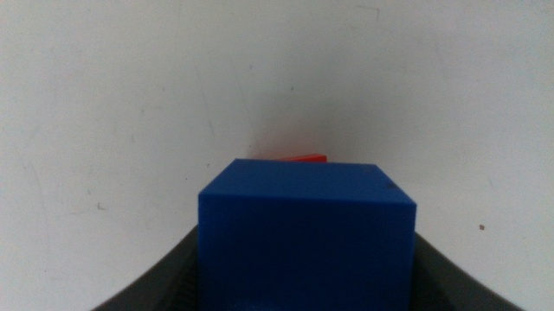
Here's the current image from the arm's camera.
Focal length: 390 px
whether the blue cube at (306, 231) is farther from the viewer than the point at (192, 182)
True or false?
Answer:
false
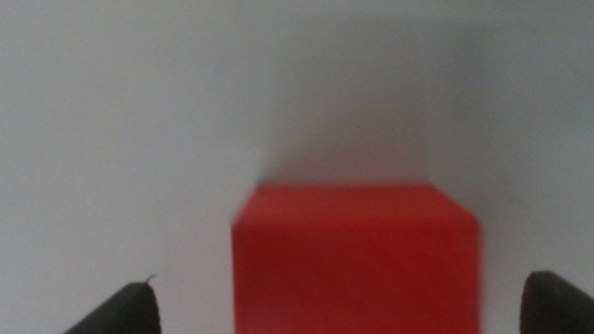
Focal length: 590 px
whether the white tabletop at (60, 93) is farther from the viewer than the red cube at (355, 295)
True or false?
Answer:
true
